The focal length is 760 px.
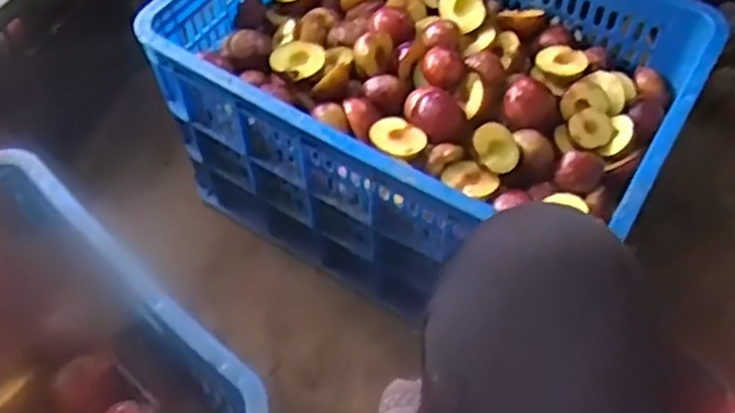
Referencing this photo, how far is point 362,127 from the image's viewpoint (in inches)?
32.28

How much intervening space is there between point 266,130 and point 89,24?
1.139 ft

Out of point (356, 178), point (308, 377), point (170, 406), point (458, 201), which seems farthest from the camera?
point (308, 377)

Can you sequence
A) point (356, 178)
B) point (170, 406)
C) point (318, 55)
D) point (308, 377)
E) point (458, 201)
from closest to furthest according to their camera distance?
1. point (170, 406)
2. point (458, 201)
3. point (356, 178)
4. point (318, 55)
5. point (308, 377)

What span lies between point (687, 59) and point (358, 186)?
15.70 inches

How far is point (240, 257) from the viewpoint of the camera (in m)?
1.011

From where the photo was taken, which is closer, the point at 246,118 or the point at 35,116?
the point at 246,118

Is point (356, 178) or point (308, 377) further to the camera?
point (308, 377)

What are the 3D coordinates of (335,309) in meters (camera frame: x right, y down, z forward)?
(-0.040, 0.129, 0.973)

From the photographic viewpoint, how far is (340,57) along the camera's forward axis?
89.4 centimetres

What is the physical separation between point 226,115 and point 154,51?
10.0 cm

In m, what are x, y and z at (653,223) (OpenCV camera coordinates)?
(0.383, 0.022, 1.016)

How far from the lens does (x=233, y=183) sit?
3.112 ft

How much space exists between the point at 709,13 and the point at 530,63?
0.662 ft

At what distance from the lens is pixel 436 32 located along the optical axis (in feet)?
2.880

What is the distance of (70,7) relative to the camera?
966mm

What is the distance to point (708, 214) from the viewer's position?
1.030m

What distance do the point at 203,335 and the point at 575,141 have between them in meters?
0.448

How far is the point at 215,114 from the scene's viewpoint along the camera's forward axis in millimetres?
831

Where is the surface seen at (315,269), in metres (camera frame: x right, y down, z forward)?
(-0.066, 0.081, 0.988)

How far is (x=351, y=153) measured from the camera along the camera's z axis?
70.6cm

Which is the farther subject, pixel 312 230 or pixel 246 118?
pixel 312 230

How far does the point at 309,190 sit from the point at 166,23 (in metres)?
0.240
